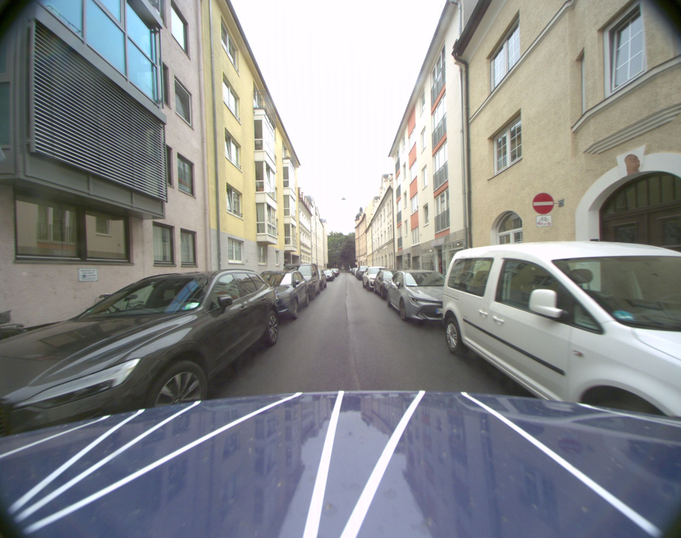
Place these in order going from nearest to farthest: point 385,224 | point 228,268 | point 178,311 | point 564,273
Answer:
1. point 564,273
2. point 178,311
3. point 228,268
4. point 385,224

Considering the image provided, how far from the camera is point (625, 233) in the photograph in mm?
5727

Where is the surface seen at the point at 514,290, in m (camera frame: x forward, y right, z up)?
(2.70, 1.94, -0.21)

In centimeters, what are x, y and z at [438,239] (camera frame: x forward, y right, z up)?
(1496, 603, 200)

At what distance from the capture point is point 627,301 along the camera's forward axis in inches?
108

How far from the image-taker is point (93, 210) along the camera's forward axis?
5.15m

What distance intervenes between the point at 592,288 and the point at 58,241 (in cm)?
941

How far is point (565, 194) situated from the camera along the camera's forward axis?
6.26 metres

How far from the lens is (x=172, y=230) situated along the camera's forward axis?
808 centimetres

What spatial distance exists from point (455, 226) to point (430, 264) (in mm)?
6066

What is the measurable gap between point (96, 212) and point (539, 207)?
428 inches

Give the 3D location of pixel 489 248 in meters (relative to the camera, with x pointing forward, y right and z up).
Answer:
(9.64, 5.97, 0.91)

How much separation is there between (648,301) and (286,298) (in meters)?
6.92

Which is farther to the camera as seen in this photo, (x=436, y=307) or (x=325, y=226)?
(x=325, y=226)

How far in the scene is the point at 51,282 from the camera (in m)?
4.69

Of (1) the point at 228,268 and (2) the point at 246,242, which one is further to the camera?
(2) the point at 246,242

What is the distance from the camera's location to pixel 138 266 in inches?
264

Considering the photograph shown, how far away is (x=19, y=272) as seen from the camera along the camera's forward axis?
4.23 meters

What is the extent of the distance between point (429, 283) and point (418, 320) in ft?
11.3

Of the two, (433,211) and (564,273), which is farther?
(433,211)

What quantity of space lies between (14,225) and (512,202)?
12.7 m

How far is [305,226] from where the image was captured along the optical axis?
35.5 metres

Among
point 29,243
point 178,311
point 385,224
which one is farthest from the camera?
point 385,224
